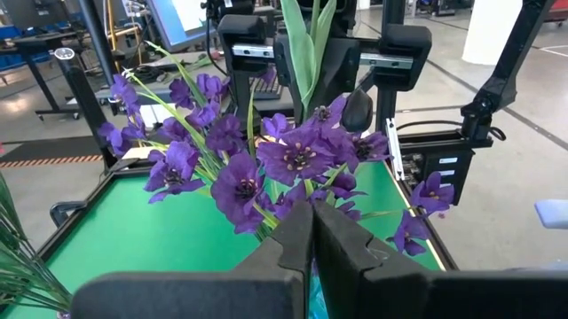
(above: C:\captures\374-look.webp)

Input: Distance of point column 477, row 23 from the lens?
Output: The camera is 358.4 cm from point column 477, row 23.
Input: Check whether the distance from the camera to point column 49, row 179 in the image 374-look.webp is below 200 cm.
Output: no
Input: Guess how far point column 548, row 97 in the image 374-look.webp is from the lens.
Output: I'd say 286.2 cm.
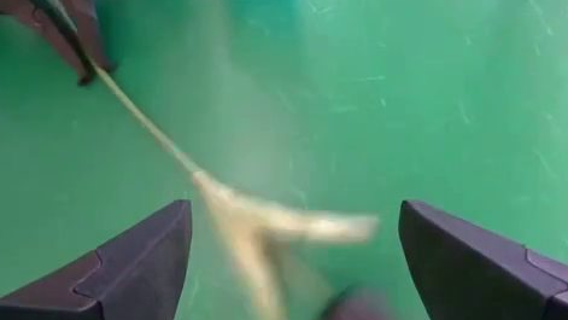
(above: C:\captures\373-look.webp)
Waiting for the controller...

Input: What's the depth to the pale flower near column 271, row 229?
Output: 23.4 cm, roughly.
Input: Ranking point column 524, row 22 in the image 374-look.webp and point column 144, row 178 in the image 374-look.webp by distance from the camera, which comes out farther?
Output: Probably point column 144, row 178 in the image 374-look.webp.
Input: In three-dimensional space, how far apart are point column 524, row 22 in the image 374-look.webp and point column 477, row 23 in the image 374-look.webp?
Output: It's about 388.9 cm.
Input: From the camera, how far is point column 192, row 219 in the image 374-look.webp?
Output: Roughly 61.6 cm.
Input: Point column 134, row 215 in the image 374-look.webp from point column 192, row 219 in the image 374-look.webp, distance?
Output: Approximately 14.4 cm.
